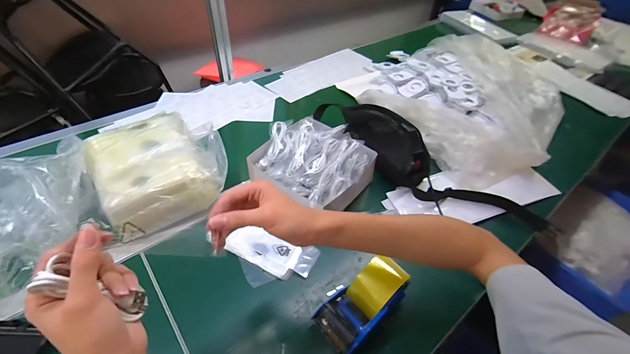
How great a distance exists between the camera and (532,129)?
2.494 ft

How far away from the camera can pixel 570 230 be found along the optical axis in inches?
40.33

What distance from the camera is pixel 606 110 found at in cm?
104.0

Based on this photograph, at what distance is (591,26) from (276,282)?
170.9cm

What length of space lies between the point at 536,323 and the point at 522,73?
3.186ft

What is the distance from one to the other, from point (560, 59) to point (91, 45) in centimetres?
193.8

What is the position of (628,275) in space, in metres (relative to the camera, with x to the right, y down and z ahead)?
(0.955, 0.301, 0.907)

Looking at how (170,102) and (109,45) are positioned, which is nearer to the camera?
(170,102)

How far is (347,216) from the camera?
0.37 metres

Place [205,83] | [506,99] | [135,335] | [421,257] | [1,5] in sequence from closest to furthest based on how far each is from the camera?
[135,335]
[421,257]
[506,99]
[1,5]
[205,83]

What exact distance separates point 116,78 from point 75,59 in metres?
0.14

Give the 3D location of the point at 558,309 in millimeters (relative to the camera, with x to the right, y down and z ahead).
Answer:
(248, 135, 303)

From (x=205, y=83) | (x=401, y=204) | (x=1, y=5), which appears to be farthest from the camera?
(x=205, y=83)

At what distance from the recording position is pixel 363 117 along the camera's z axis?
0.77 m

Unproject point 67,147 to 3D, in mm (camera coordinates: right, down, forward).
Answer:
(-467, -57, 562)

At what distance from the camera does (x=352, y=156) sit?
600 millimetres

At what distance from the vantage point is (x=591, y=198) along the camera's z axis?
1090 millimetres

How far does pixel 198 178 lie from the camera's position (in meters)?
0.56

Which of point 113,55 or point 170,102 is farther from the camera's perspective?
point 113,55

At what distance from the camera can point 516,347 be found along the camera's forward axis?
0.32m

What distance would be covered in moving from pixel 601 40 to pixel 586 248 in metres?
1.03

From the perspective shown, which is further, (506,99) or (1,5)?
(1,5)

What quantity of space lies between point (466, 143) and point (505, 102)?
0.796 ft
